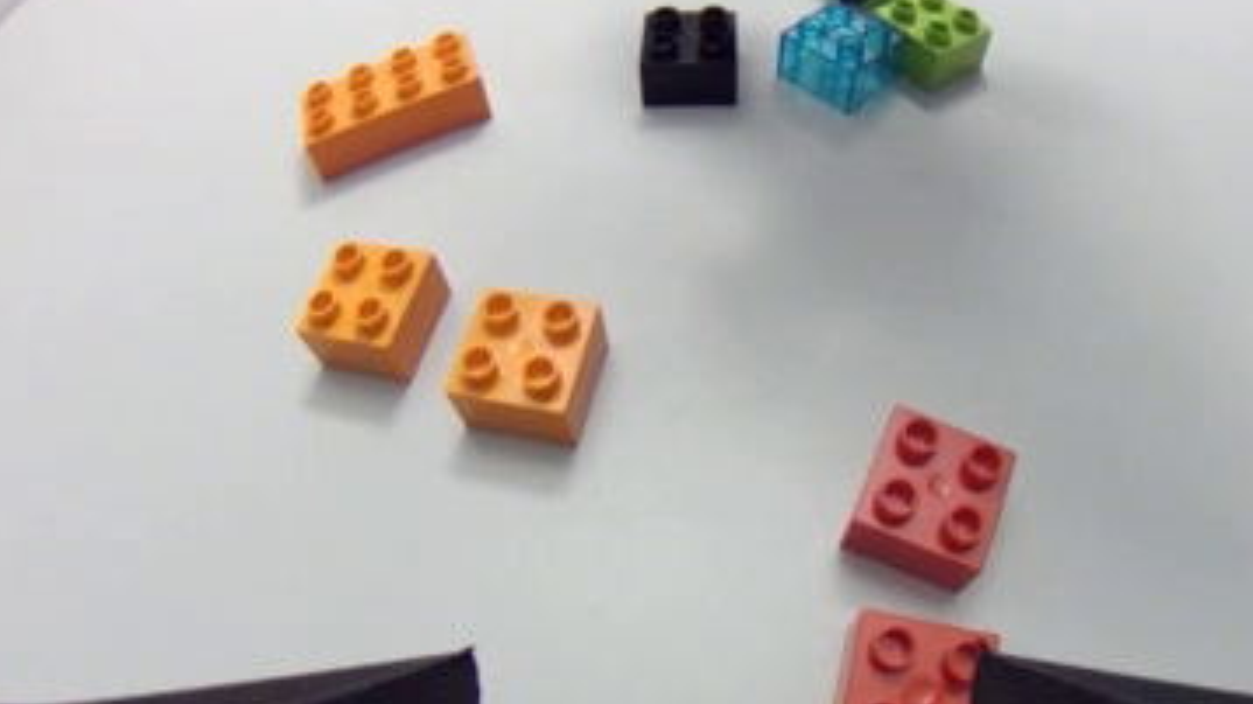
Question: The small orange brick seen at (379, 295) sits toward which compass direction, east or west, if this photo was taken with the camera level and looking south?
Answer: East

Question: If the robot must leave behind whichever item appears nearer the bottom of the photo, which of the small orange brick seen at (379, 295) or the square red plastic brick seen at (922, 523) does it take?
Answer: The small orange brick

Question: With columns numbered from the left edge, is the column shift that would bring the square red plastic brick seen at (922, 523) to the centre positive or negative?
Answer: Negative

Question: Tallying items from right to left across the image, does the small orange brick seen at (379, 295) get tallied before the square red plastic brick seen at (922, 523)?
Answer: No

